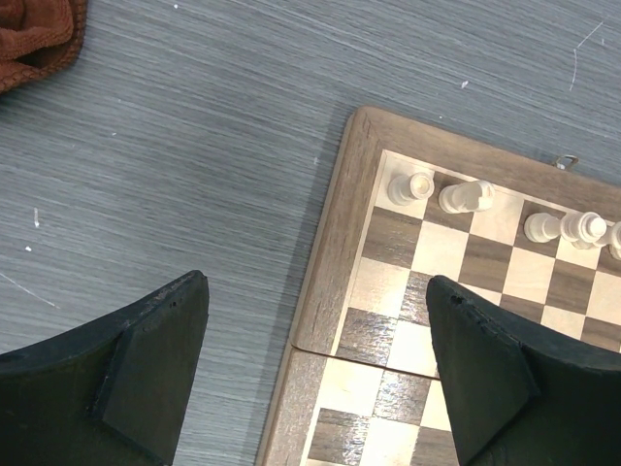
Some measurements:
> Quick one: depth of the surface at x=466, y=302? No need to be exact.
Maybe 4 inches.
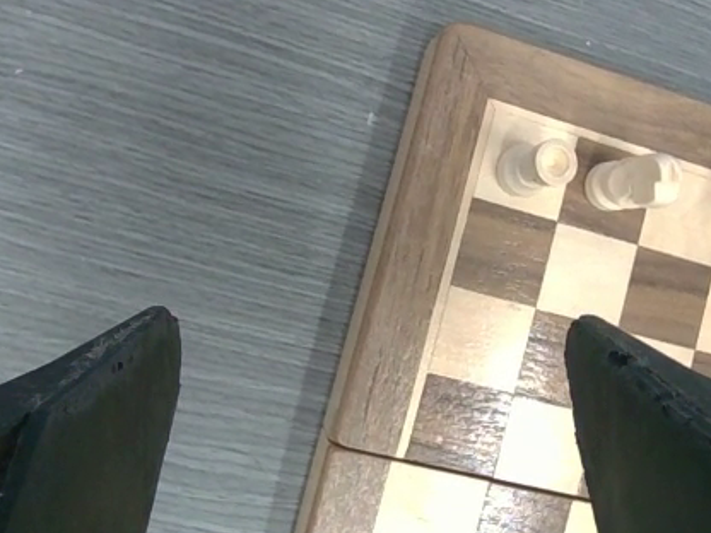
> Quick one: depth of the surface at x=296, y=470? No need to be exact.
Maybe 10 inches.
